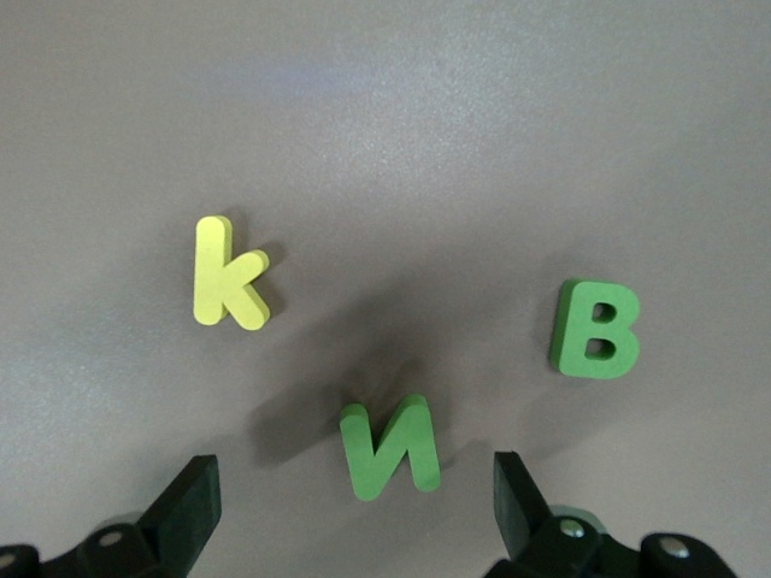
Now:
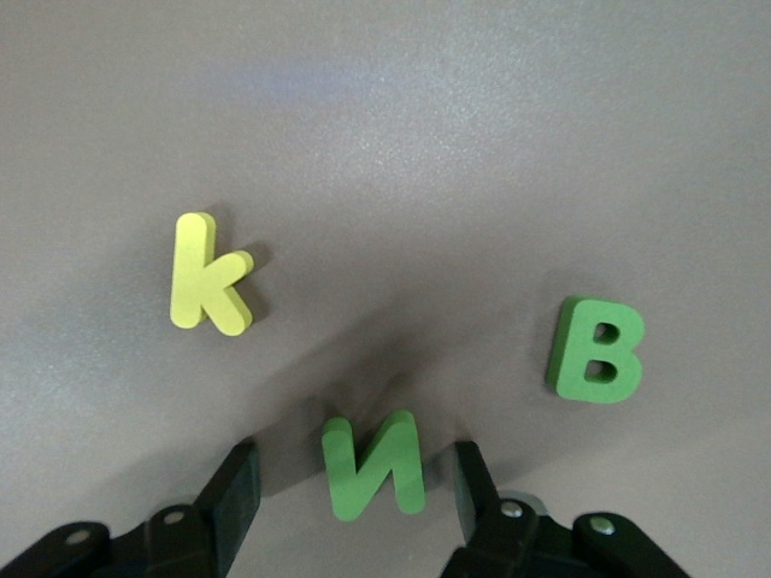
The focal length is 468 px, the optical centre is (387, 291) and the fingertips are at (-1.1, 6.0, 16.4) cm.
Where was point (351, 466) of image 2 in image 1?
[369, 449]
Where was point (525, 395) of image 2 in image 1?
[530, 375]
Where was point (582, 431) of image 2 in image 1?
[585, 407]
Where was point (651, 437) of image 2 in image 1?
[651, 410]
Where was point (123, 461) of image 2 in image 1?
[153, 454]
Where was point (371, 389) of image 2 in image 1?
[384, 376]
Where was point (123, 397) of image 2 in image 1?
[151, 393]
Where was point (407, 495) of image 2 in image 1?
[423, 474]
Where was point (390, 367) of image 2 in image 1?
[402, 354]
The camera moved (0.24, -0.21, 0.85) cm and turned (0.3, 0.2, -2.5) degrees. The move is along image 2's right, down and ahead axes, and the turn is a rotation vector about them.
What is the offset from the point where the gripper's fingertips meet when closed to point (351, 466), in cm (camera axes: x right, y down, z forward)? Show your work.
In image 1: (369, 449)
Lens distortion: small, but the point shifts too little to triangulate reliably
Depth ~ 14.2 cm
Right of the camera = (x - centre x) * depth / focal length = (351 - 387) * 14.2 / 468 = -1.1 cm
Down from the camera = (y - centre y) * depth / focal length = (466 - 291) * 14.2 / 468 = 5.3 cm
Offset = (right, down, depth) - fingertips = (-1.1, 5.3, 14.2) - (-1.1, 6.0, 16.4) = (0.0, -0.7, -2.2) cm
Between the fingers? yes
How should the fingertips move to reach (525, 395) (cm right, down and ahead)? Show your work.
In image 1: (530, 375)
Lens distortion: small, but the point shifts too little to triangulate reliably
Depth ~ 14.7 cm
Right of the camera = (x - centre x) * depth / focal length = (525 - 387) * 14.7 / 468 = 4.3 cm
Down from the camera = (y - centre y) * depth / focal length = (395 - 291) * 14.7 / 468 = 3.3 cm
Offset = (right, down, depth) - fingertips = (4.3, 3.3, 14.7) - (-1.1, 6.0, 16.4) = (5.4, -2.7, -1.7) cm
Between the fingers? no
